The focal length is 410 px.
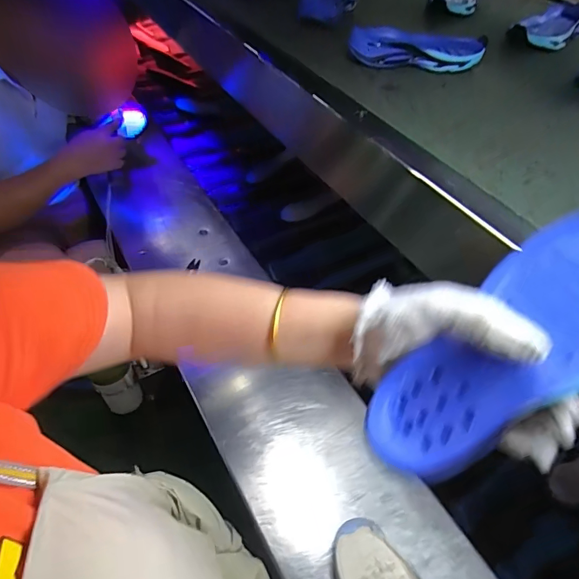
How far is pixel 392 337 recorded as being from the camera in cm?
27.3

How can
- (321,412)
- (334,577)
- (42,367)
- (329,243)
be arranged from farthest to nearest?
(329,243), (321,412), (334,577), (42,367)

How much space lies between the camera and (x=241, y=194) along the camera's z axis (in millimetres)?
1172

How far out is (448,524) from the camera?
588 millimetres

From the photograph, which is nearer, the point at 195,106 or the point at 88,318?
the point at 88,318

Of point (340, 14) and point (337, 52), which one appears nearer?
point (337, 52)

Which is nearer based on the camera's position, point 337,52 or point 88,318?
point 88,318

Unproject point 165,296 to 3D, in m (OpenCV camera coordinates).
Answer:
(-0.096, 0.005, 0.324)

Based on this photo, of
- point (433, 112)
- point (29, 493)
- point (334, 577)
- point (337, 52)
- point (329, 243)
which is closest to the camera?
point (29, 493)

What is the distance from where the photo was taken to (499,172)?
41.8 centimetres

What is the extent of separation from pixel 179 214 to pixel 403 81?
632 mm

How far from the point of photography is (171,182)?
1.03 metres

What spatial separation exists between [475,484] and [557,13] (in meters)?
0.83

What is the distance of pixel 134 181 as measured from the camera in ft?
3.42

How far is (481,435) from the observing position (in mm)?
244

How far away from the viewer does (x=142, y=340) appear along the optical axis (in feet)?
1.07

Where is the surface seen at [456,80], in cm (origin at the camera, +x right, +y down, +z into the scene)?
(23.4, -29.3, 57.0)

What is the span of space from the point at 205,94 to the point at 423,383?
4.674 ft

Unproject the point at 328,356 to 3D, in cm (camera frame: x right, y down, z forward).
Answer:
(3.0, 5.2, 32.2)

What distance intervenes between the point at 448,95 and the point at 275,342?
0.42 meters

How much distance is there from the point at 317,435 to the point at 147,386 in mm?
362

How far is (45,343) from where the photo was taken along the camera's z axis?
0.807 feet

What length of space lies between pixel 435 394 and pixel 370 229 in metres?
0.80
